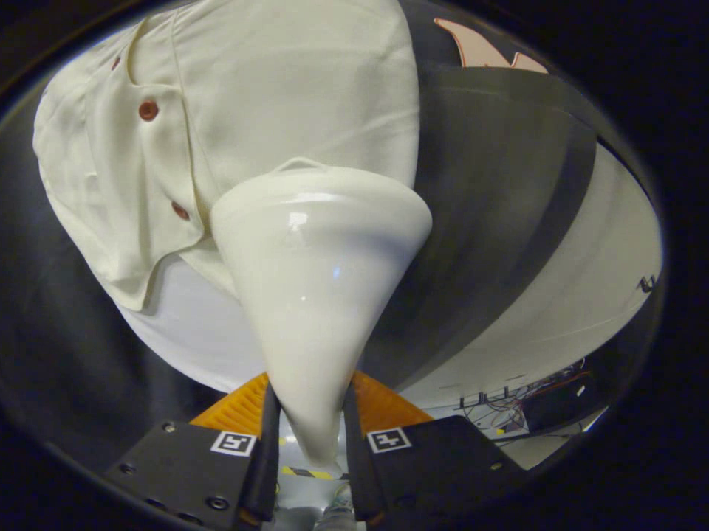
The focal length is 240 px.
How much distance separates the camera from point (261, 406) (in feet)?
0.291

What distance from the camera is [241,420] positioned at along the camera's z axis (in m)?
0.073

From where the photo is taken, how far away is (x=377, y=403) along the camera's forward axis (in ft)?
0.308

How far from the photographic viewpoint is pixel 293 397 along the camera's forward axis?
99 millimetres

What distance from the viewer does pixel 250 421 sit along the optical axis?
7.5 centimetres

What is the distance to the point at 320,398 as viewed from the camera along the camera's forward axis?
9.9 cm

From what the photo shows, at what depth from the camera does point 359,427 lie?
7.4cm

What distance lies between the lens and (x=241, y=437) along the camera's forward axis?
56 millimetres
